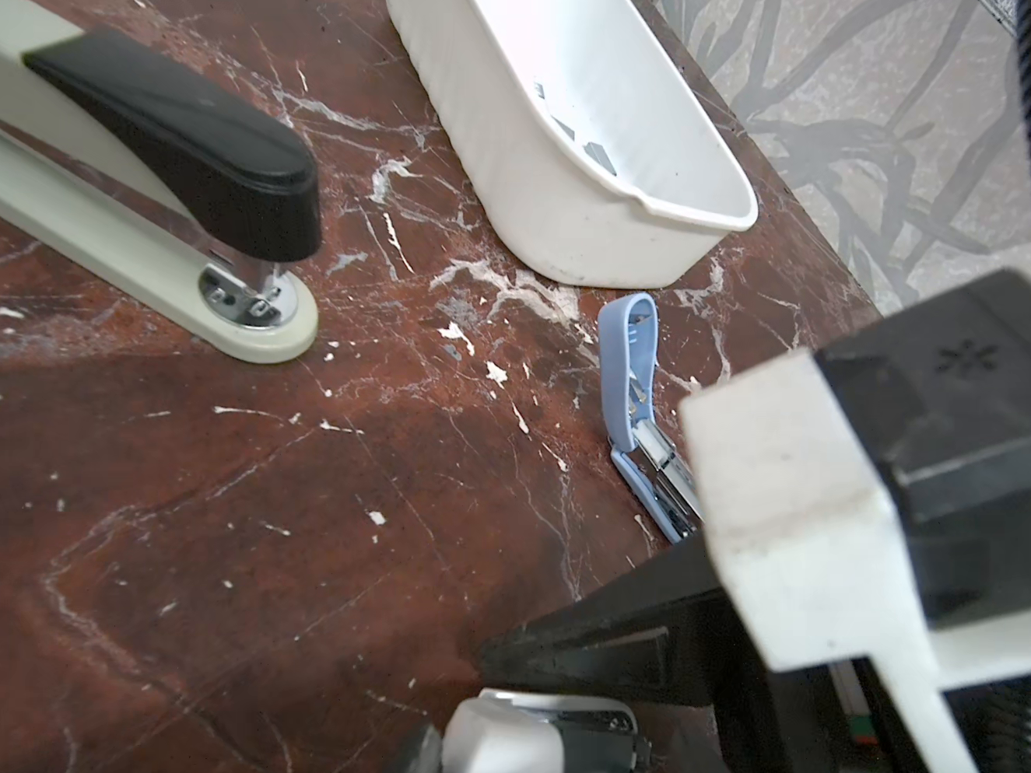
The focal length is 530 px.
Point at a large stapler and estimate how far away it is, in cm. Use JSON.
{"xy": [4, 97], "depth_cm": 13.0}
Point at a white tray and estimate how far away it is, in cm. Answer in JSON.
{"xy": [611, 185], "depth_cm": 21.7}
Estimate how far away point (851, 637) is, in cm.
6.3
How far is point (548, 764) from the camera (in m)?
0.091
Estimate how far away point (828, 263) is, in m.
0.547
